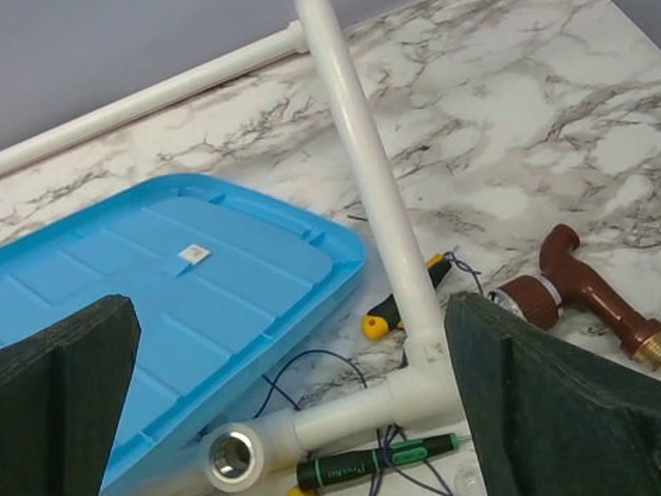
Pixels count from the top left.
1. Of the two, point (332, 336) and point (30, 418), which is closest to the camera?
point (30, 418)
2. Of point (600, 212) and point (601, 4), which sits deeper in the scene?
point (601, 4)
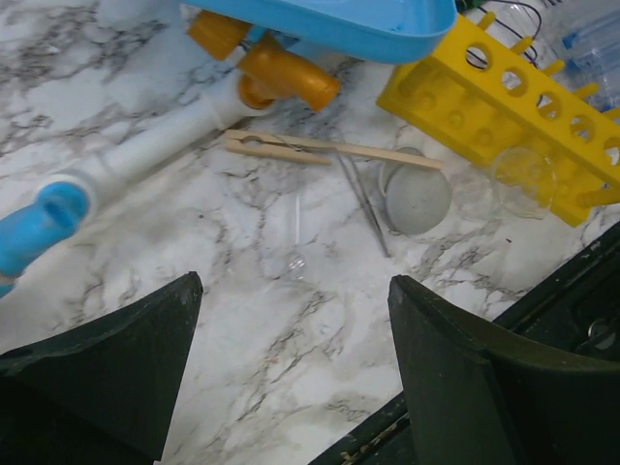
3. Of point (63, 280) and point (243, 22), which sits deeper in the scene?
point (63, 280)
